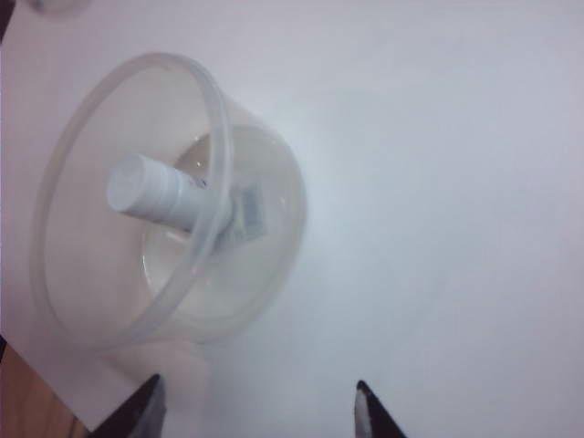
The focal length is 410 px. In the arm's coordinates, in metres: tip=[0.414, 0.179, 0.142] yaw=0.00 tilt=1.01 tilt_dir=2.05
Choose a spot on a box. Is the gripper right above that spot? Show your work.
Box: pixel (220, 137)
Going straight down, the gripper lands at: (425, 368)
Error right in the picture ≈ -0.052 m
Error up in the picture ≈ 0.090 m
Picture right, in the arm's axes = (cos(yaw), sin(yaw)) = (cos(0.00), sin(0.00)) = (1.000, 0.000)
Picture up, in the arm's axes = (-sin(yaw), cos(yaw)) = (0.000, 1.000)
Move = error right * picture right + error up * picture up = -0.052 * (1.000, 0.000) + 0.090 * (0.000, 1.000) = (-0.052, 0.090) m
Target = tip + move = (0.414, 0.179) + (-0.052, 0.090) = (0.362, 0.269) m
Length of the move = sqrt((-0.052)^2 + 0.090^2) = 0.104 m
Lined up (within 0.02 m)? 0.104 >= 0.02, so no
